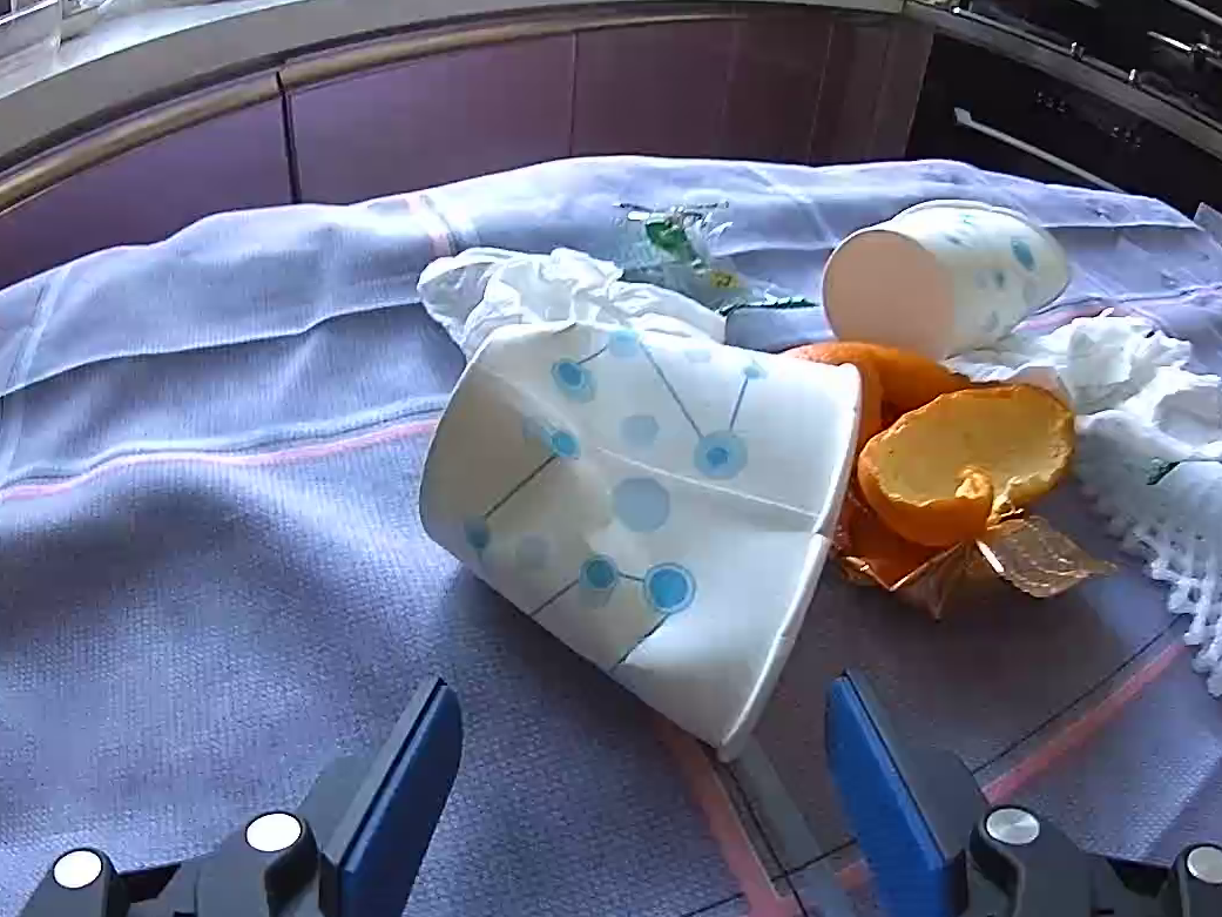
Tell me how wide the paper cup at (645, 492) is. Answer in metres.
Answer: Somewhere near 0.076 m.
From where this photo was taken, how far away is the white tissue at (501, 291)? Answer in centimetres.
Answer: Depth: 18.9 cm.
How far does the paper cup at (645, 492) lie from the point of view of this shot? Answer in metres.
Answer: Approximately 0.135 m.
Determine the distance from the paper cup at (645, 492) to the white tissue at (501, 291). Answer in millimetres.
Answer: Estimated: 87 mm.
